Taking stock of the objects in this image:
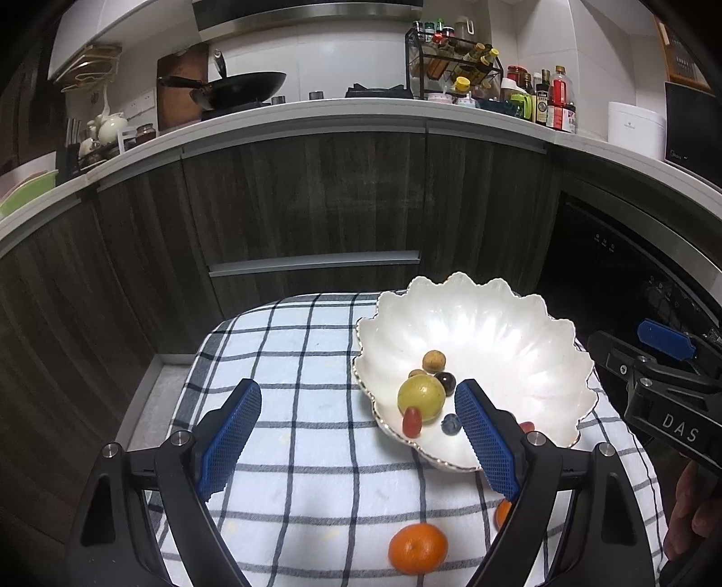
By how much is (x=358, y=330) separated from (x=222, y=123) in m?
0.54

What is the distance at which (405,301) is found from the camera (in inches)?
14.33

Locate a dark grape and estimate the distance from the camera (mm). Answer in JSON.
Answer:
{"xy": [447, 382], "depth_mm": 284}

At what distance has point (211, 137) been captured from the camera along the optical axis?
488mm

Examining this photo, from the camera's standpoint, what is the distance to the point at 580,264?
53.7 cm

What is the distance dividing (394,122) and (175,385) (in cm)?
109.1

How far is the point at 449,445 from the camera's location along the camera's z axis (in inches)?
9.41

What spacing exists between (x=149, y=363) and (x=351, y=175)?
968mm

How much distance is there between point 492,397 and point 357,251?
0.51m

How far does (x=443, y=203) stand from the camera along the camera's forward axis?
63.4 centimetres

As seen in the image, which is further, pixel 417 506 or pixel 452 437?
pixel 452 437

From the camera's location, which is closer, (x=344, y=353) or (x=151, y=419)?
(x=344, y=353)

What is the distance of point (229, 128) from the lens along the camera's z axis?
466mm

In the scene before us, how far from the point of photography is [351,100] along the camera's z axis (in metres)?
0.46

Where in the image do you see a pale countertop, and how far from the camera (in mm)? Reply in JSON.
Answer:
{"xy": [316, 118], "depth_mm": 495}

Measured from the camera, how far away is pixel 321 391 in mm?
311

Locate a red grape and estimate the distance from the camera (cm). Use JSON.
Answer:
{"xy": [412, 421], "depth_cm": 23.3}

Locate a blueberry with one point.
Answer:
(451,425)

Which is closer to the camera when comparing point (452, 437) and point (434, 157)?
point (452, 437)

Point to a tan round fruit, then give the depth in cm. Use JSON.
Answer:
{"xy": [434, 361], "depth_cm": 31.0}

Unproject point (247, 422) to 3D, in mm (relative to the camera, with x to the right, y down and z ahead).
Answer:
(-42, 44, 94)

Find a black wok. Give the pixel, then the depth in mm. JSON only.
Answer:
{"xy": [244, 90], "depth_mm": 579}

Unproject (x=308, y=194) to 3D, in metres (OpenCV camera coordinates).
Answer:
(-0.114, -0.264, 0.606)
